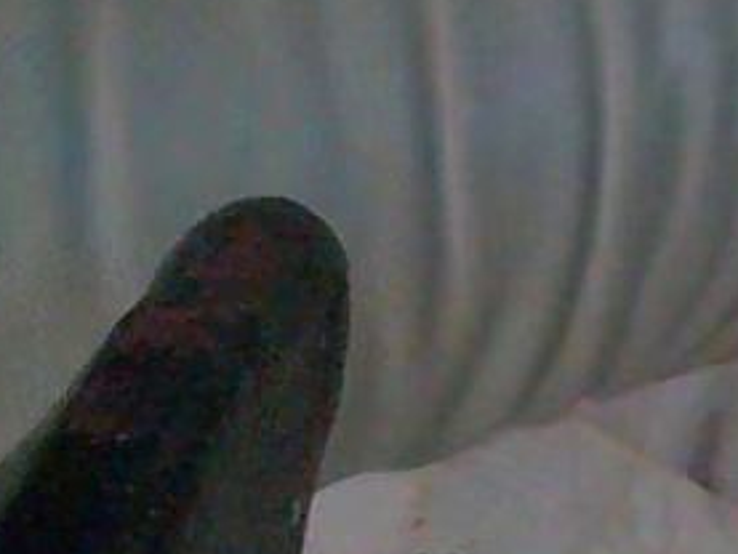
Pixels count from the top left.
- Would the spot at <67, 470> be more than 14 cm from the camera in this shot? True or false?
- False.
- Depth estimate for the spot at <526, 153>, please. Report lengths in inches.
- Somewhere near 8.3 in.
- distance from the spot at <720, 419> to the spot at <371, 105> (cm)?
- Straight line: 53.4 cm.
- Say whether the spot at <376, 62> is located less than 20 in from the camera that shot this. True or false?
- True.
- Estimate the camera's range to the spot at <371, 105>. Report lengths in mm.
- The depth is 201 mm.
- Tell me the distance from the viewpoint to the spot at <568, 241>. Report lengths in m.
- Maybe 0.221 m.
